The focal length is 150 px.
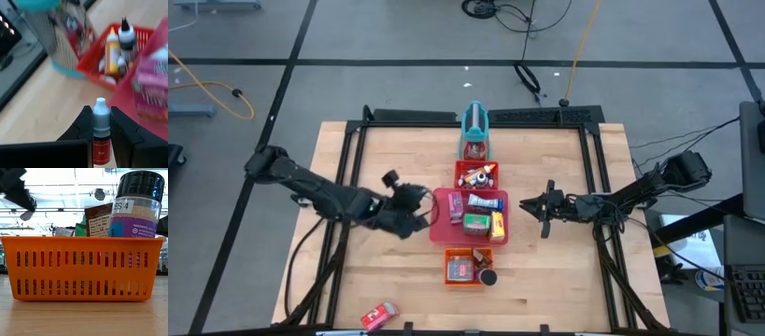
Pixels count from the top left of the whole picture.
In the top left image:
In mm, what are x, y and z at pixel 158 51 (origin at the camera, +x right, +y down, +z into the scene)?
(124, -53, 247)

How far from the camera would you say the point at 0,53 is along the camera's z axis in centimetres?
238.7

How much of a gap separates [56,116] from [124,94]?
168mm

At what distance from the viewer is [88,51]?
1.111ft

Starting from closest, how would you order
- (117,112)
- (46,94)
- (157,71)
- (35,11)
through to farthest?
(117,112), (157,71), (35,11), (46,94)

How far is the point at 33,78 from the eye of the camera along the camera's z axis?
448mm

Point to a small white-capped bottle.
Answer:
[99,126]

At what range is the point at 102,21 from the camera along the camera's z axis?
1.588ft

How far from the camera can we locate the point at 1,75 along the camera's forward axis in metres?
2.123

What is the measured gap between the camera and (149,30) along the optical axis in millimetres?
315

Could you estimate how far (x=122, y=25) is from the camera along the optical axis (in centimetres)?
26.2

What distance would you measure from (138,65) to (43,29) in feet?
0.678

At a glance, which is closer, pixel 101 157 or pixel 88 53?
pixel 101 157

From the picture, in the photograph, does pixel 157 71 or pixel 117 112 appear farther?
pixel 157 71

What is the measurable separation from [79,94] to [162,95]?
20.6 centimetres

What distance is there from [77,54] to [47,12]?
10.3 cm

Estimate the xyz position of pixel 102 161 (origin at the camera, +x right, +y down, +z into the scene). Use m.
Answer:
(0.013, 0.051, 0.098)

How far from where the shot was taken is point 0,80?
2.071 metres
